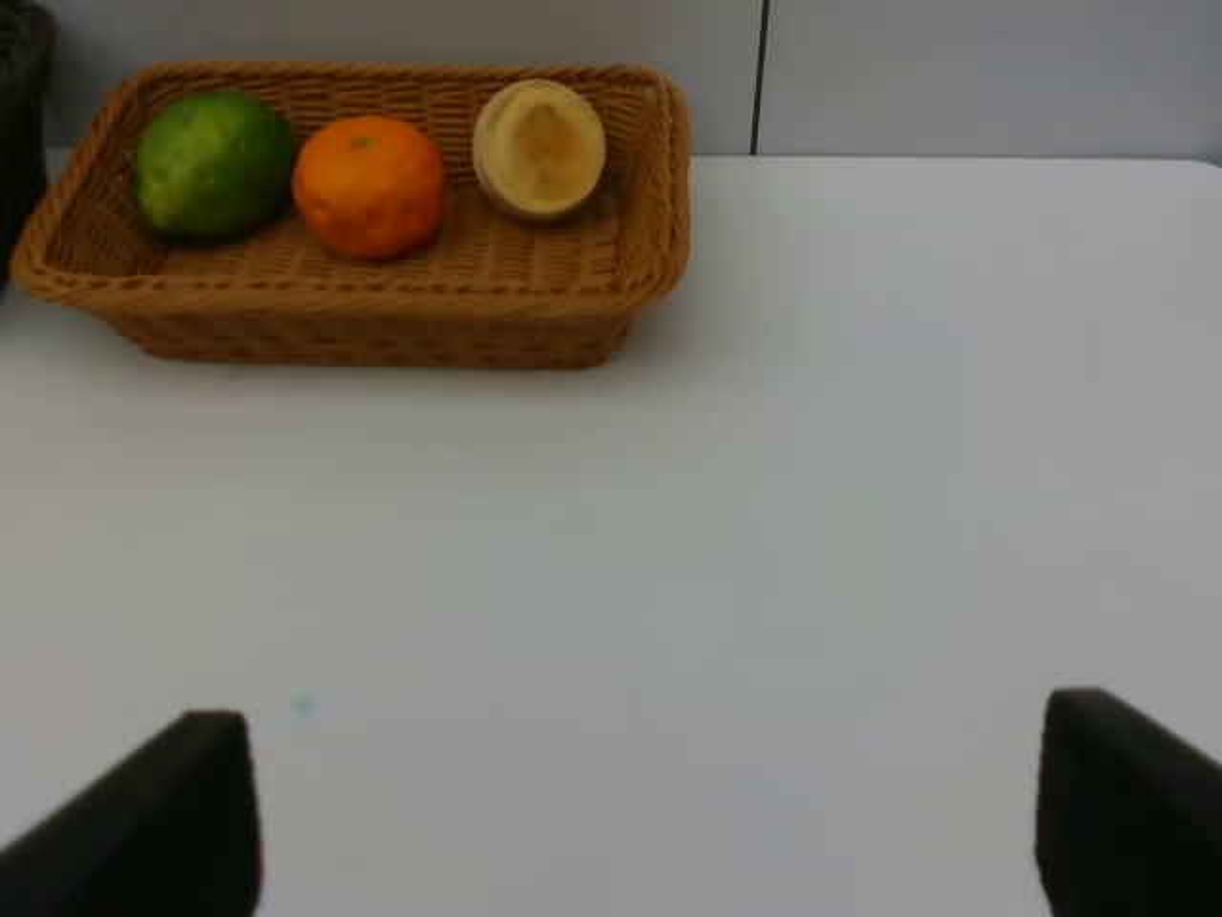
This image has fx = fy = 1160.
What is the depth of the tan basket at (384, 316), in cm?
56.1
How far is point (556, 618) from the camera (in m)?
0.48
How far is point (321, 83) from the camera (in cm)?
67.0
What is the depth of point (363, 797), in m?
0.42
